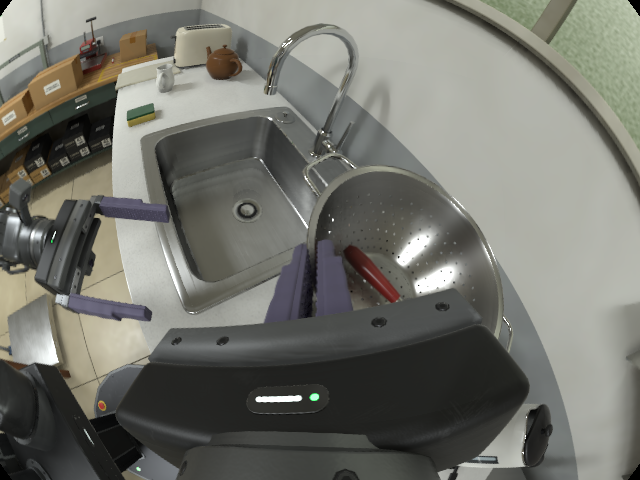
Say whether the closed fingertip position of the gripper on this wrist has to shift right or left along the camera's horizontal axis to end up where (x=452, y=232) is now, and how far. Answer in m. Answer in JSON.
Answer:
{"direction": "right", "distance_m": 0.181}

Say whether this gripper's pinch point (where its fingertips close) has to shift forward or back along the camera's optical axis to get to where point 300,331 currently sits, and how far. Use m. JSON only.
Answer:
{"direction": "back", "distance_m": 0.117}

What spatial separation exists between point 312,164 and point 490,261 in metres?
0.24

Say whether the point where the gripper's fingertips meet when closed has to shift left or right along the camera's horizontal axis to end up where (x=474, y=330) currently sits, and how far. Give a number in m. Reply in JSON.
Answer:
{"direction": "right", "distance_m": 0.044}

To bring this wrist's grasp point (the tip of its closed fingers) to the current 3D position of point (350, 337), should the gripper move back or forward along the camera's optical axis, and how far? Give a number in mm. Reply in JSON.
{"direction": "back", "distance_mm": 124}

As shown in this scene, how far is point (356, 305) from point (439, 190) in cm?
17.9

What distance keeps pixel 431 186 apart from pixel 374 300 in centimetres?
16.1

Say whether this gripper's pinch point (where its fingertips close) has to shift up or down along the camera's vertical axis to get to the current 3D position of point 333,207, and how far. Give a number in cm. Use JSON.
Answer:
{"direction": "up", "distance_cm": 4.6}

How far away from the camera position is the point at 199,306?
1.152 feet

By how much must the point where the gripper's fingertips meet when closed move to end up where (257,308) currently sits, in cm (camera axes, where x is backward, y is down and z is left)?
(-20.1, 10.6, 10.5)

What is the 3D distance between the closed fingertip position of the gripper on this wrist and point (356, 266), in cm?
9.7

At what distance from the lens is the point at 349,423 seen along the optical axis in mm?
36

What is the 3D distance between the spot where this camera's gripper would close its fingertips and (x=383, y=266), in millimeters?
158

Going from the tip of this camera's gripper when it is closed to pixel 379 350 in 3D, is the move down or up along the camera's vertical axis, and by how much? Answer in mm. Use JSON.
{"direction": "down", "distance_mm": 16}

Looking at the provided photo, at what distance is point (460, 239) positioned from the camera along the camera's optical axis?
276 mm

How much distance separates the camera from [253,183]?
29.08 inches

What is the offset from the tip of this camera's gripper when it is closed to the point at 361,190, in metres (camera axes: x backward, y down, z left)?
(-0.076, -0.069, -0.050)

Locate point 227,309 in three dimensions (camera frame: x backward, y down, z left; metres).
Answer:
(-0.369, 0.119, 0.158)

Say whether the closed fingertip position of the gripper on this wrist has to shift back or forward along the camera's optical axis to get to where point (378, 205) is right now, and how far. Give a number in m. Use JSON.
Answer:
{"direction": "forward", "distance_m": 0.107}

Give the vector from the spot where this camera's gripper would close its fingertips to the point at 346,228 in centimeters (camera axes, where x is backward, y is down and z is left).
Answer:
(-10.0, -2.7, -3.5)
